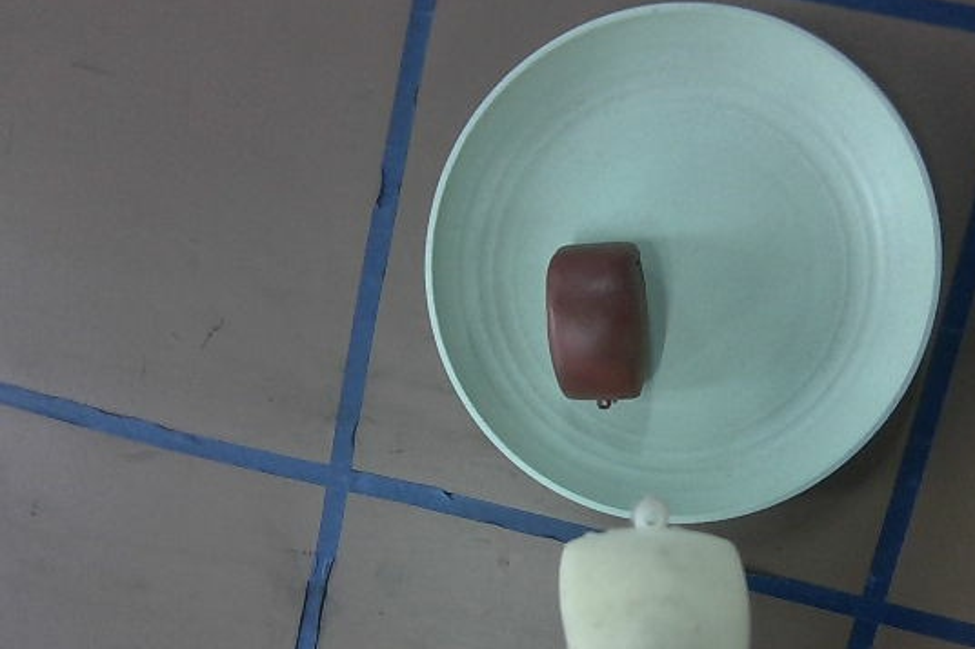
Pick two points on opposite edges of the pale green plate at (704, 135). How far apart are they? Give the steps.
Physical size ≈ 19.6 cm
Edge pixels: (430, 232), (938, 291)
Apparent size = √((938 − 430)² + (291 − 232)²) = 511 px
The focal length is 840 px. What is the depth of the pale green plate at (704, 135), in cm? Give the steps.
Distance from the camera = focal length × physical size ÷ apparent size = 840 × 19.6 ÷ 511 = 32.2 cm
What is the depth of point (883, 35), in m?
0.329
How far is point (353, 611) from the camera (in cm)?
38.8
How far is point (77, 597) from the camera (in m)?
0.405
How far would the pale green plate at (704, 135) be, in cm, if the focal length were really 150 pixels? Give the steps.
Distance from the camera = focal length × physical size ÷ apparent size = 150 × 19.6 ÷ 511 = 5.8 cm
